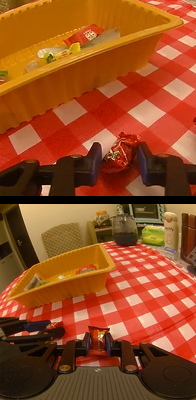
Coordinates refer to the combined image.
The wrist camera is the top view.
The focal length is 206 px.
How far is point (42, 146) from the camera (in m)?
0.176
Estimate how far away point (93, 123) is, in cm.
19.6
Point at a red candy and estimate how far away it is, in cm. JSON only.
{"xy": [119, 156], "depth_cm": 14.0}
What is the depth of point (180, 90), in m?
0.228
